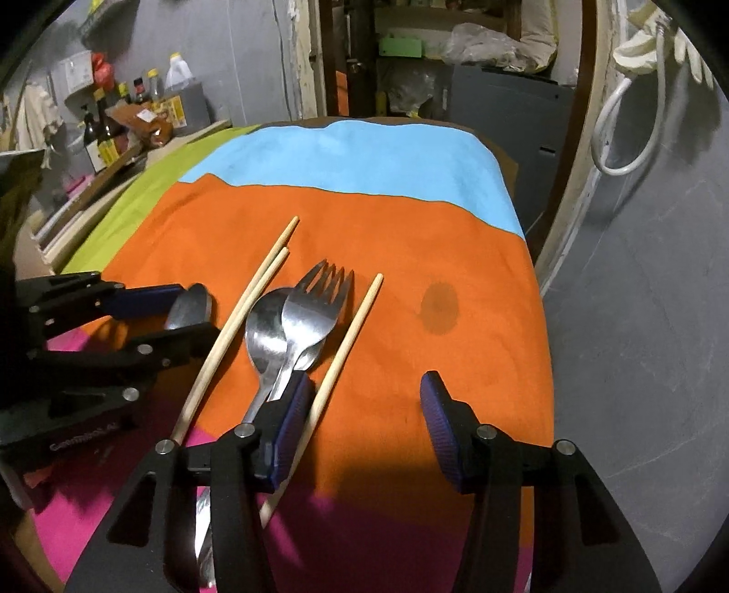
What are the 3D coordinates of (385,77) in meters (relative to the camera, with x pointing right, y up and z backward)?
(0.149, 1.420, -1.321)

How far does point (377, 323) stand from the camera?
0.457ft

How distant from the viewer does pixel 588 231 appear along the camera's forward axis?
0.575 m

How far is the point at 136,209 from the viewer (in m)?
0.238

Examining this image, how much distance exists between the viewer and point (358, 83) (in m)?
1.035

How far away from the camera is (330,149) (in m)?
0.263

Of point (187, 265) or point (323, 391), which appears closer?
point (323, 391)

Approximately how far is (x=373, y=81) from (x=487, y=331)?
154.0 cm

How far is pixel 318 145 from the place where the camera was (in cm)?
27.2

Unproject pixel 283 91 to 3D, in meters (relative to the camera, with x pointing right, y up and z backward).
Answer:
(-0.190, 0.519, -0.515)

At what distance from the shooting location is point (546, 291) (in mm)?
808

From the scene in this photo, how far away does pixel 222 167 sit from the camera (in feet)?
0.829

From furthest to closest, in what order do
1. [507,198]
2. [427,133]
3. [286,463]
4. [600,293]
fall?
[600,293] > [427,133] > [507,198] > [286,463]

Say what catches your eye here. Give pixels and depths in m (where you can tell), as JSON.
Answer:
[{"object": "grey wall", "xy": [638, 319]}, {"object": "single chopstick", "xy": [356, 329], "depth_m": 0.135}]

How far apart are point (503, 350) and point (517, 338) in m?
0.013

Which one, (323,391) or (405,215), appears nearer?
(323,391)

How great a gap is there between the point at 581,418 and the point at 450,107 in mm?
1051

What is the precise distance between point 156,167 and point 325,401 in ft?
1.460
